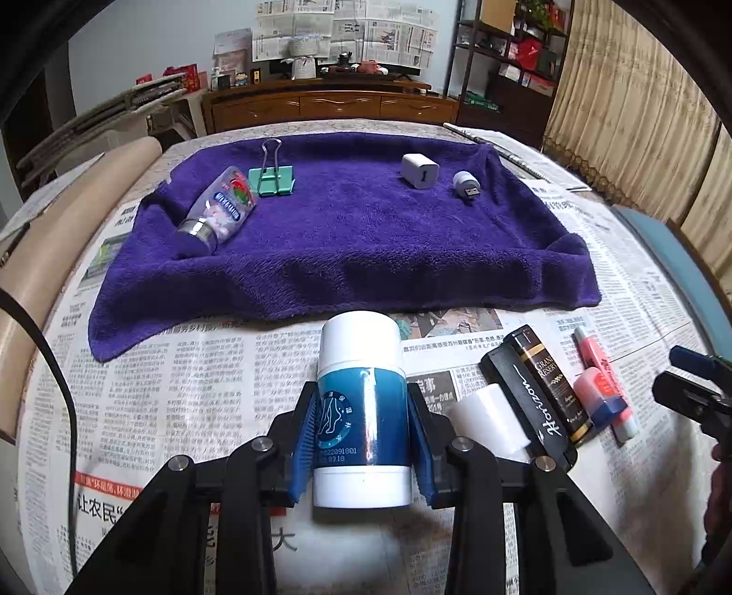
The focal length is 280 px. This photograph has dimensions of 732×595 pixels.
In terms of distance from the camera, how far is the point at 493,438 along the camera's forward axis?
9.2cm

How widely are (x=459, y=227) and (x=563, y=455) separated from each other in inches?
7.04

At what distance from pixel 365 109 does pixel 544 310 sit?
6.587 feet

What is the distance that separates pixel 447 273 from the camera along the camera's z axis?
0.478ft

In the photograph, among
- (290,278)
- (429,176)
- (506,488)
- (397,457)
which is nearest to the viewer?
(506,488)

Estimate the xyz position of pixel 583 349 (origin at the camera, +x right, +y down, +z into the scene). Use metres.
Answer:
(0.146, 0.031, 0.147)

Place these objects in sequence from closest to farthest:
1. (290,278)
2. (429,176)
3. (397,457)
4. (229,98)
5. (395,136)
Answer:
(397,457), (290,278), (429,176), (395,136), (229,98)

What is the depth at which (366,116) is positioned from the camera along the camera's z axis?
1712 millimetres

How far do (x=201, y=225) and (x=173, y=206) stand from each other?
0.193ft

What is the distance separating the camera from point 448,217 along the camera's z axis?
223mm

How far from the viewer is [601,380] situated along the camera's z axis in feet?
0.37

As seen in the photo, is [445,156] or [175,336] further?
[445,156]

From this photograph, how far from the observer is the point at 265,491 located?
2.21 inches

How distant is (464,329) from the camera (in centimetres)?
15.5

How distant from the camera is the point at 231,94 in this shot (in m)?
1.38

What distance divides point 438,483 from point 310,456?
0.04m

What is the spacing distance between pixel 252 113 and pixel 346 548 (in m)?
2.11

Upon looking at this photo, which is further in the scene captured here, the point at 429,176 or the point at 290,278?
the point at 429,176

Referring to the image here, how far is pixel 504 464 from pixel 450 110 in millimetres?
2313

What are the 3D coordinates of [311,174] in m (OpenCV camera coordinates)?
(-0.053, -0.122, 0.259)

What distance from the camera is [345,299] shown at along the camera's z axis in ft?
0.48

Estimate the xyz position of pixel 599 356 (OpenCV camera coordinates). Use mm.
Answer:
(153, 34, 136)
